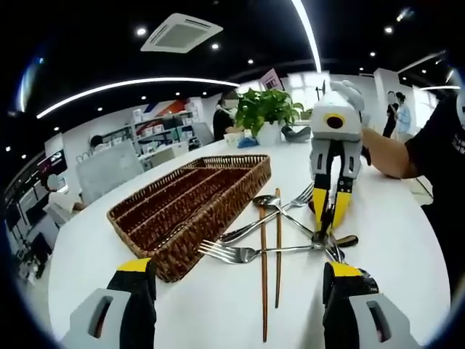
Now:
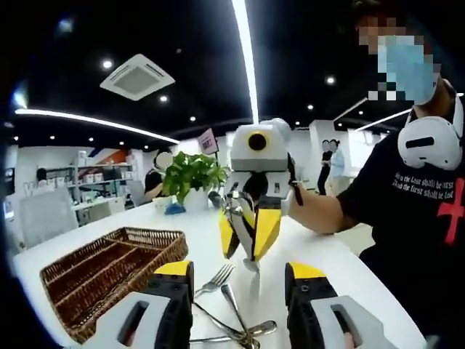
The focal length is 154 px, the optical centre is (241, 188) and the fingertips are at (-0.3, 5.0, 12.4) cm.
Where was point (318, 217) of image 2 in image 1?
[386, 160]
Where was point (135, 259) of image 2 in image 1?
[219, 181]
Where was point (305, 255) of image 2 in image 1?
[373, 193]
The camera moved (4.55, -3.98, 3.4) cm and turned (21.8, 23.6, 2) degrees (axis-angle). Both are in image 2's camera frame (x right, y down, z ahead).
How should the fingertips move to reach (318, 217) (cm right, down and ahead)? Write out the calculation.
Match in image 1: (386, 160)
Lens distortion: too large to triangulate
Depth ≈ 31.9 cm
Right of the camera ≈ 17.8 cm
Down from the camera ≈ 6.7 cm
Offset = (right, down, depth) - fingertips = (17.8, 6.7, 31.9) - (-0.3, 5.0, 12.4) = (18.1, 1.7, 19.5) cm
Would closing now pinch that exact spot? no
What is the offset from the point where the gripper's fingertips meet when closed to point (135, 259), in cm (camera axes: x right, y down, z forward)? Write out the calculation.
Match in image 1: (219, 181)
Lens distortion: too large to triangulate
Depth ≈ 23.8 cm
Right of the camera ≈ -22.0 cm
Down from the camera ≈ 14.8 cm
Offset = (right, down, depth) - fingertips = (-22.0, 14.8, 23.8) - (-0.3, 5.0, 12.4) = (-21.7, 9.8, 11.4) cm
Would closing now pinch that exact spot? no
